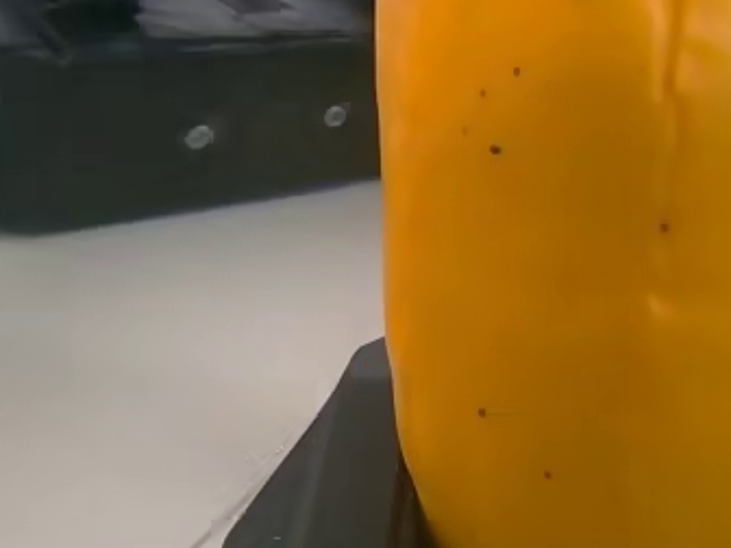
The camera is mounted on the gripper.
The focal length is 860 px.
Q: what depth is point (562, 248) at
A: About 5.2 centimetres
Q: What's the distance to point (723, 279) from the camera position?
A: About 5.1 centimetres
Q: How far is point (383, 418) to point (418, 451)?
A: About 0.7 centimetres
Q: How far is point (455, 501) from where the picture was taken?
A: About 6.0 centimetres
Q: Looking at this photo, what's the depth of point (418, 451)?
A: About 6.1 centimetres
